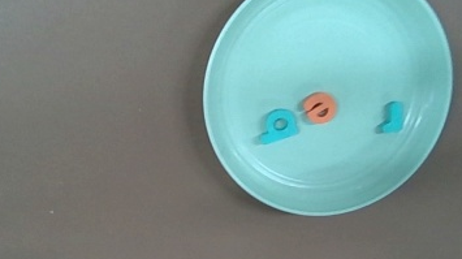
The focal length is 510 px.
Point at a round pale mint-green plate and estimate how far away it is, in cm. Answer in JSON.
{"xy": [340, 29], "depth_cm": 39.5}
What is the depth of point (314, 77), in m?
0.407
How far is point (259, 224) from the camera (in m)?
0.455
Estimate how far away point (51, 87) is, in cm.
40.1
